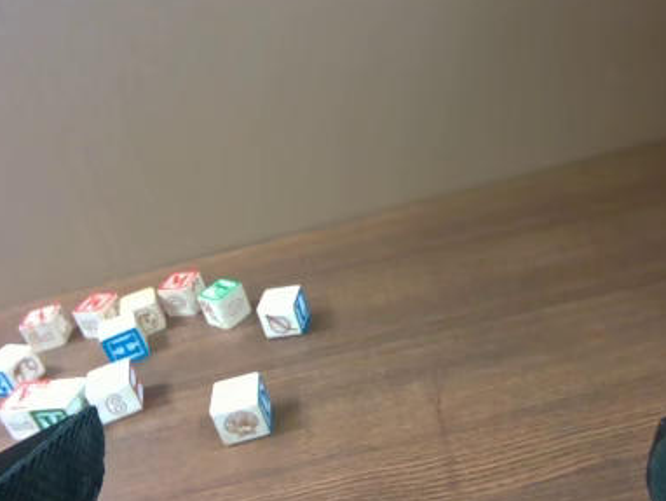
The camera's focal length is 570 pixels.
1. Does the blue-lettered cube at x=283, y=306 stretch wider than 1.7 cm?
yes
2. What distance separates the blue-lettered cube at x=283, y=306 from the pale cream cube at x=239, y=411, in centimetres?
approx. 11.1 cm
3. Who's farther from the camera here, the pale cream cube at x=239, y=411 or the blue-lettered cube at x=283, y=306?
the blue-lettered cube
4. How wide do my fingers need to spread to hold the pale cream cube at x=239, y=411, in centimetres?
approx. 3.6 cm
